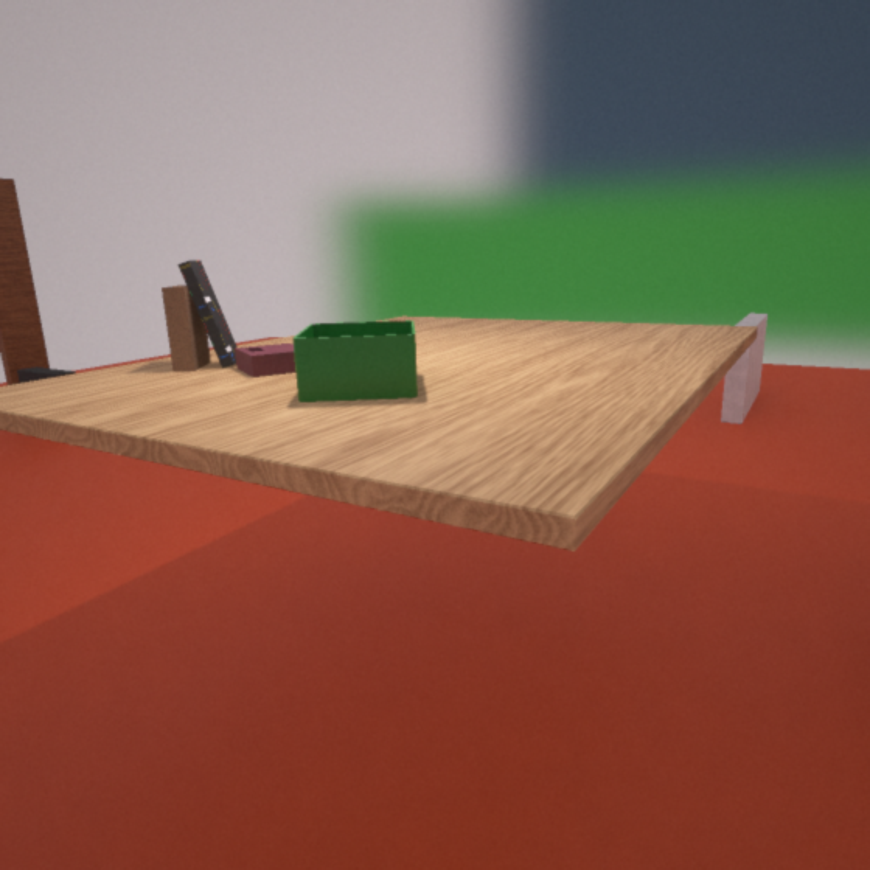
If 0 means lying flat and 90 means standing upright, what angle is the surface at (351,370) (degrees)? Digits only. 90
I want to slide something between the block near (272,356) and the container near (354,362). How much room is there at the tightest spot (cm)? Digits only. 6
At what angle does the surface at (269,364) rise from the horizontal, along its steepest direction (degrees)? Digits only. 90
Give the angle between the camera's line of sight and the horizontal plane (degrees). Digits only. 16
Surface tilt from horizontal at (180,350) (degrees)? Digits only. 90
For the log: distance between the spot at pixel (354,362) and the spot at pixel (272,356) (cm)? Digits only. 28
